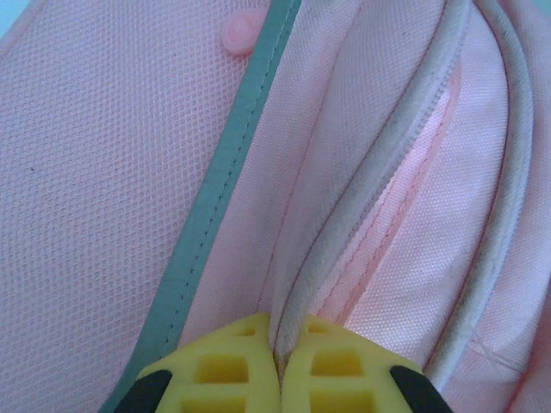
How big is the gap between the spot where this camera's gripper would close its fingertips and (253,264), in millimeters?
21

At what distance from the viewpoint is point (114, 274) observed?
0.330 ft

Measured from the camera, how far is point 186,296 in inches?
3.78

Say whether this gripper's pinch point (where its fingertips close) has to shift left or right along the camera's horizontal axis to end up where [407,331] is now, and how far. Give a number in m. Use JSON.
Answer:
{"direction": "right", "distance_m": 0.035}

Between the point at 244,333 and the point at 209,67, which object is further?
the point at 209,67

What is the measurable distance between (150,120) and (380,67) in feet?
0.233

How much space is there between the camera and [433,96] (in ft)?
0.251

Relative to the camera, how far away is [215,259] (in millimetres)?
99

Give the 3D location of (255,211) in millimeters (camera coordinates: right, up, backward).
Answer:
(-6, -2, -102)

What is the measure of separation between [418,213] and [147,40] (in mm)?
103

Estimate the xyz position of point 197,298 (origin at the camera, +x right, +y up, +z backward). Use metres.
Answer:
(-0.022, -0.027, -0.097)

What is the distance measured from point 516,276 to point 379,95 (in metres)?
0.072

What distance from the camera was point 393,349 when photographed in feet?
0.306

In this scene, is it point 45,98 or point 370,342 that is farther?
point 45,98

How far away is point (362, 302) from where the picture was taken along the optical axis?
92 millimetres

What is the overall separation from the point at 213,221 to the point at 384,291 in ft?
0.171

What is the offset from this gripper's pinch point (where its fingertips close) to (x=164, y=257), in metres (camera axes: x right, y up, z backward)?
(-0.036, 0.019, -0.010)

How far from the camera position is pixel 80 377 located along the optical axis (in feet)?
0.313

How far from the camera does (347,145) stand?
0.265 ft

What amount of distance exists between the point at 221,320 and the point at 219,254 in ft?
0.063

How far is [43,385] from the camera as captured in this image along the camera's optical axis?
0.094 metres

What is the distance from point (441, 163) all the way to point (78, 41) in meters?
0.126

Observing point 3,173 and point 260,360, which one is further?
point 3,173

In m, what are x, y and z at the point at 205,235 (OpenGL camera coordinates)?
(-0.021, -0.009, -0.099)
